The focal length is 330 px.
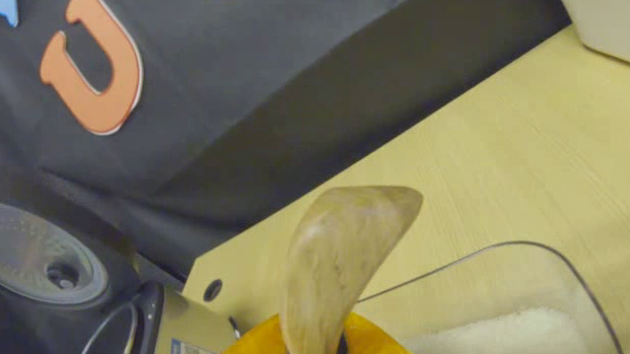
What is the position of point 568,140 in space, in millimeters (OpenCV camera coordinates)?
(273, -48, 282)

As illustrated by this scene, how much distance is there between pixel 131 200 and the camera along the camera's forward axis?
785 millimetres

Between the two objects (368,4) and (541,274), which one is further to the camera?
(368,4)

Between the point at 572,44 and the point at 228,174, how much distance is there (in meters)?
0.68

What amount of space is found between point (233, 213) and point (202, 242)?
18.6cm

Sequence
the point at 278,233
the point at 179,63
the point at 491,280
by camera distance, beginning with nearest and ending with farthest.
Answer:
the point at 491,280 < the point at 179,63 < the point at 278,233

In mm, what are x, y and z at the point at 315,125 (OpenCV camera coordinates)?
(1, -97, 543)

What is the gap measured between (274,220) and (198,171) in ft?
0.64

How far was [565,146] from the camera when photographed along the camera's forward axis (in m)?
0.28

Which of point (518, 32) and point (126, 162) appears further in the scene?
point (126, 162)

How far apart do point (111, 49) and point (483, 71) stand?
0.64 m

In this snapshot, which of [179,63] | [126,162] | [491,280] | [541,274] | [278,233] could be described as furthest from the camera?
[126,162]

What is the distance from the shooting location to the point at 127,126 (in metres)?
0.61

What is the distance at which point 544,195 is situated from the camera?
0.876 feet

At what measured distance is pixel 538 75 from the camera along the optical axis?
38.1 cm

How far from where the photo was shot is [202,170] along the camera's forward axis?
25.78 inches

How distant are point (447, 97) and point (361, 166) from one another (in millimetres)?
188

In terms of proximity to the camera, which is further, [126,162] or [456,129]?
[126,162]

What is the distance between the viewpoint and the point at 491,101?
1.373ft

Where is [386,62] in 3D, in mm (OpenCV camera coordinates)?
(102, -187, 446)

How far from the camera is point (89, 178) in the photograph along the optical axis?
74.3 cm

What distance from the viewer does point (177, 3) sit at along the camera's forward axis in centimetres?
42.6

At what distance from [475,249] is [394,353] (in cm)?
22.6
